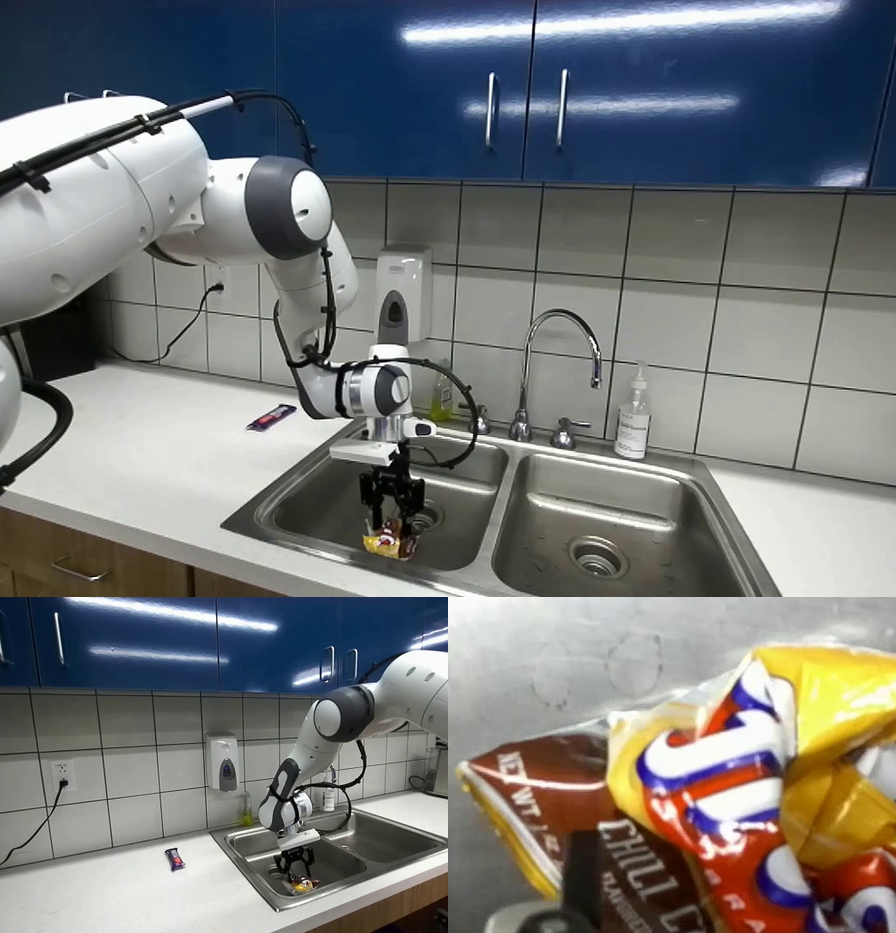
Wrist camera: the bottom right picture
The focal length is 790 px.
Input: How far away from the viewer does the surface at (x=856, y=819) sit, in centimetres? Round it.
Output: 16 centimetres or so.
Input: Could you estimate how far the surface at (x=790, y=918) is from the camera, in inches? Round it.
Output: 6 inches.
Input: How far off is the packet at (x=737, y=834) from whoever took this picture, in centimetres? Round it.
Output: Maybe 15 centimetres.
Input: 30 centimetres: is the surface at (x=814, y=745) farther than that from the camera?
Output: No.
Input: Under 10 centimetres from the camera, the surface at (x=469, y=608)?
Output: No.
